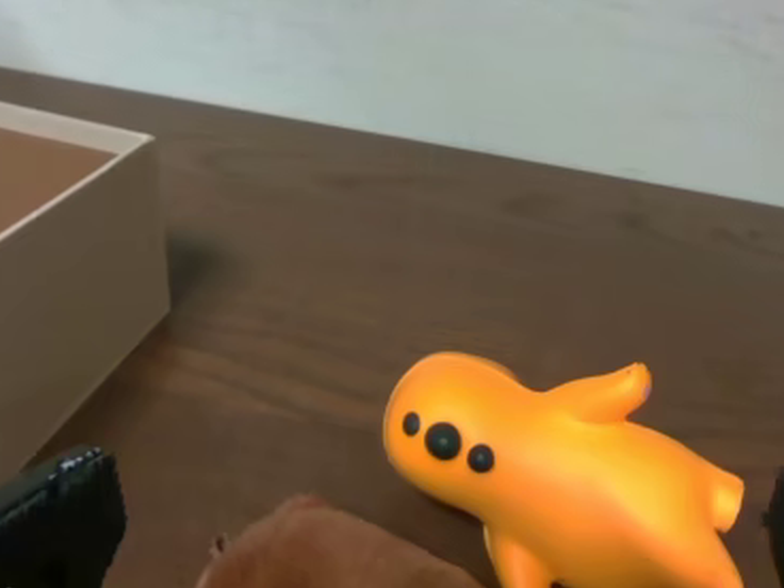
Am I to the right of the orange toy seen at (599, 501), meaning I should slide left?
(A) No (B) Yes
A
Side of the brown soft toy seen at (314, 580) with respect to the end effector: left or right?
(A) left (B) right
A
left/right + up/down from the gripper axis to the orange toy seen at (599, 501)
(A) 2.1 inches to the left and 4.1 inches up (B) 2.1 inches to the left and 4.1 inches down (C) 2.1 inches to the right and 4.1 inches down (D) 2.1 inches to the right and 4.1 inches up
C
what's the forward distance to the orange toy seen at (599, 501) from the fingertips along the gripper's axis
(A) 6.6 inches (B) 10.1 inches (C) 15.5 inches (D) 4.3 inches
D
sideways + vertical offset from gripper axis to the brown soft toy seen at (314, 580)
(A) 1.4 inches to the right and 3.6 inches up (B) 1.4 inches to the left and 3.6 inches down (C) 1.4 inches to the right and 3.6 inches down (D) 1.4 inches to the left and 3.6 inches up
B
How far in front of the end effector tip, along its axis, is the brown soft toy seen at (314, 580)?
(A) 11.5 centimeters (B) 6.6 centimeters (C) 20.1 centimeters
B
